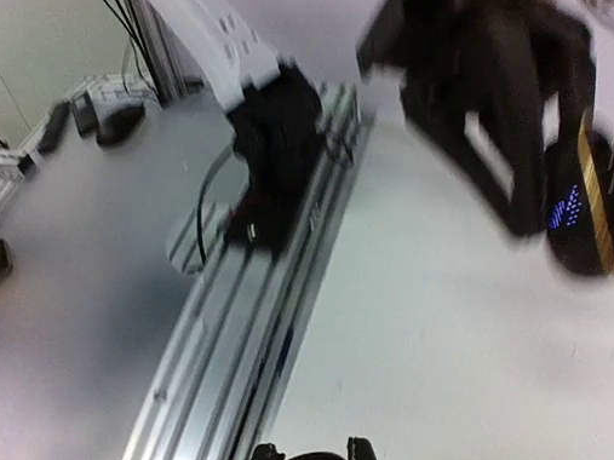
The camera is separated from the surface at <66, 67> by 127 cm.
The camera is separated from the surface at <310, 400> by 35 cm.
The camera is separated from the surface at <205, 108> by 64 cm.
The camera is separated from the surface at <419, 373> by 36 cm.
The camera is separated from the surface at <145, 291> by 44 cm.
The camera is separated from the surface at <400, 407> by 34 cm.
